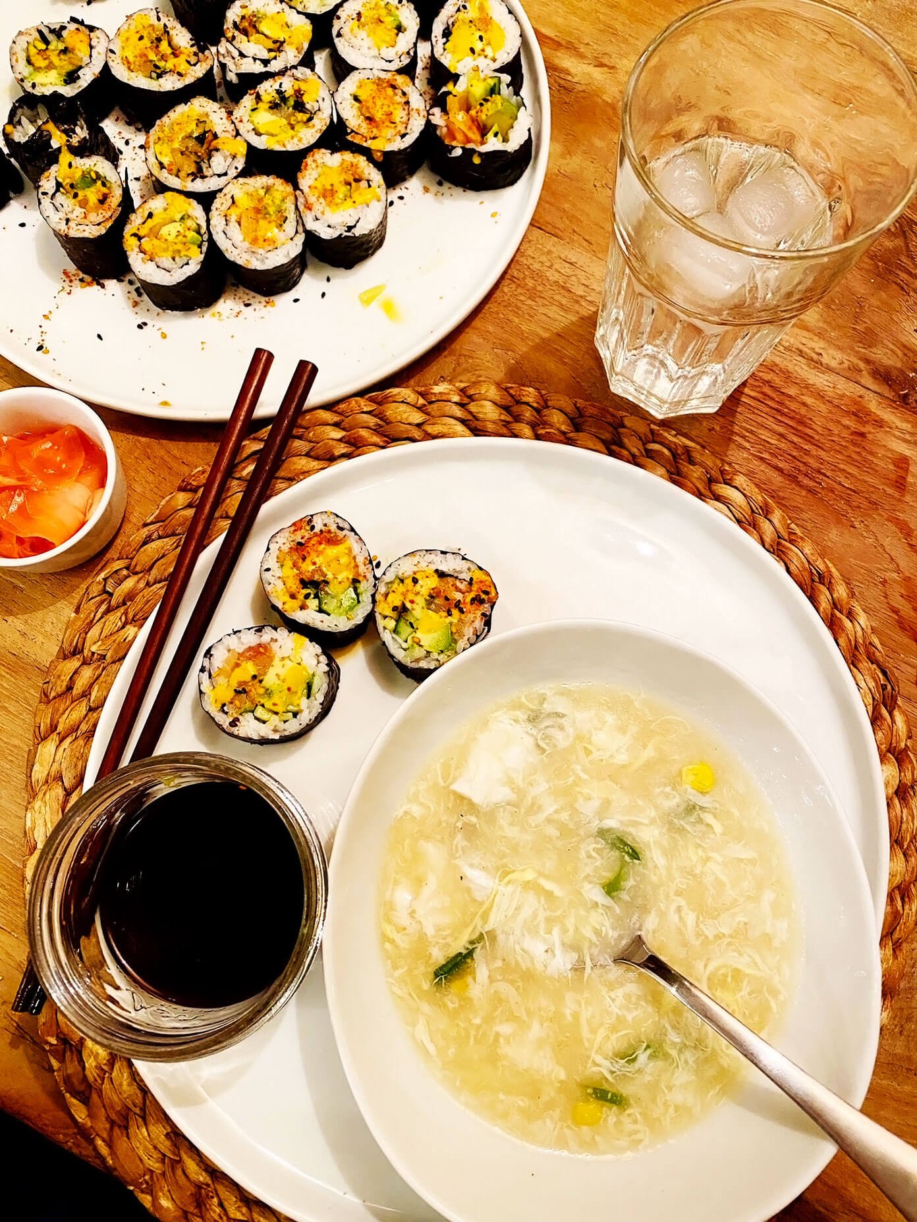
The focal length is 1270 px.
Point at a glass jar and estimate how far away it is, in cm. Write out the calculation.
Pixel: (83, 935)
Endpoints: (105, 1045), (208, 754)
Span in the image = √((208 − 105)² + (1045 − 754)²) = 309 px
Physical span ≈ 8.6 cm
Distance = focal length × physical span ÷ span in the image = 1270 × 8.6 ÷ 309 = 35.3 cm
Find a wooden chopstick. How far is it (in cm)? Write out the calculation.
Pixel: (169, 608)
Endpoints: (17, 1013), (262, 348)
Span in the image = √((262 − 17)² + (1013 − 348)²) = 709 px
Physical span ≈ 22.0 cm
Distance = focal length × physical span ÷ span in the image = 1270 × 22.0 ÷ 709 = 39.4 cm
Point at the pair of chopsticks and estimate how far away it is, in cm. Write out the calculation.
Pixel: (208, 593)
Endpoints: (22, 1013), (301, 363)
Span in the image = √((301 − 22)² + (1013 − 363)²) = 707 px
Physical span ≈ 22.0 cm
Distance = focal length × physical span ÷ span in the image = 1270 × 22.0 ÷ 707 = 39.5 cm
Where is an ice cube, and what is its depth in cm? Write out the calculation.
Pixel: (779, 211)
Endpoints: (726, 203), (829, 218)
Span in the image = √((829 − 726)² + (218 − 203)²) = 104 px
Physical span ≈ 3.3 cm
Distance = focal length × physical span ÷ span in the image = 1270 × 3.3 ÷ 104 = 40.3 cm
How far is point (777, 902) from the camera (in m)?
0.368
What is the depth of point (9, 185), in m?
0.459
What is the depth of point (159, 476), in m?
0.437
